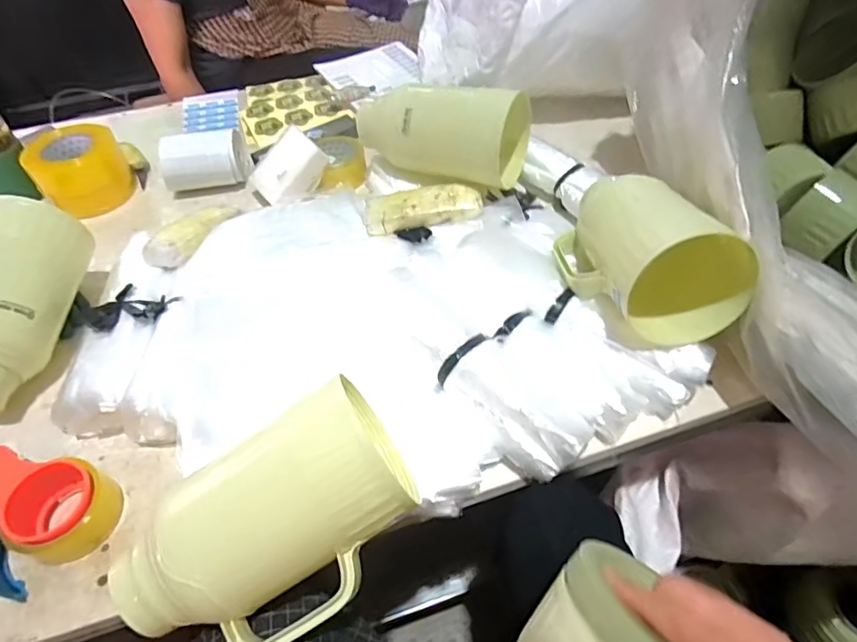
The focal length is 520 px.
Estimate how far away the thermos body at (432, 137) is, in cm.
80.4
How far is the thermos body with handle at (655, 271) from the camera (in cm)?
62.5
